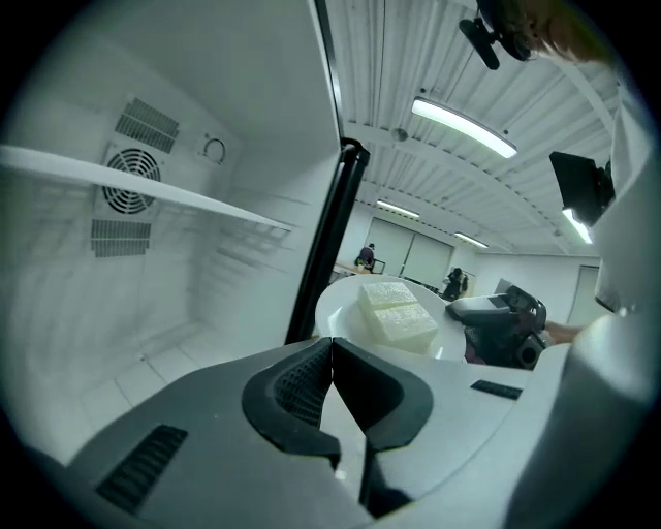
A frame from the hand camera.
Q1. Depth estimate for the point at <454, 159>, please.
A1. 2.74 m

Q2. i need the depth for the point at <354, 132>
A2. 3.08 m

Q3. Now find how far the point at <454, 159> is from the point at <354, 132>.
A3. 2.51 m

